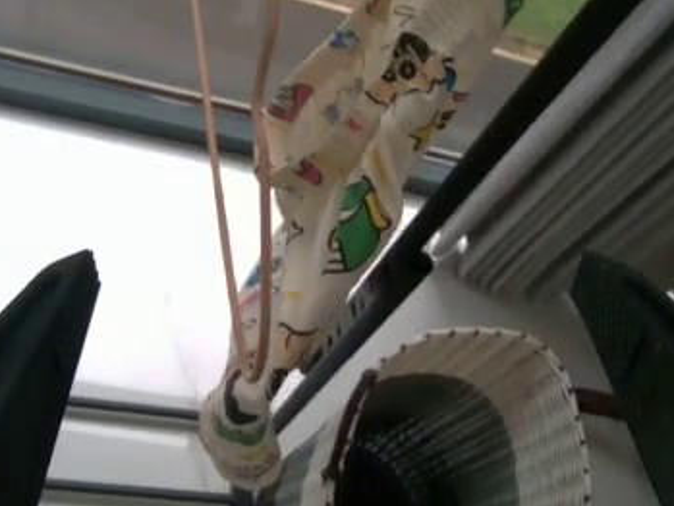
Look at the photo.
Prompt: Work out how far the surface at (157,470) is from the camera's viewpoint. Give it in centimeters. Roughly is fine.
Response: 106 centimeters

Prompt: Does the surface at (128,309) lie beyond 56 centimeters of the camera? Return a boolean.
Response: true

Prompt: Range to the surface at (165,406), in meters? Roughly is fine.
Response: 1.11 meters

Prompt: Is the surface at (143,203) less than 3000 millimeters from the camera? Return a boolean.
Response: true

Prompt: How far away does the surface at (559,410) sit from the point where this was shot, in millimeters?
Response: 909 millimeters

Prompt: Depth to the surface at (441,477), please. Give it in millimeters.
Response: 1096 millimeters

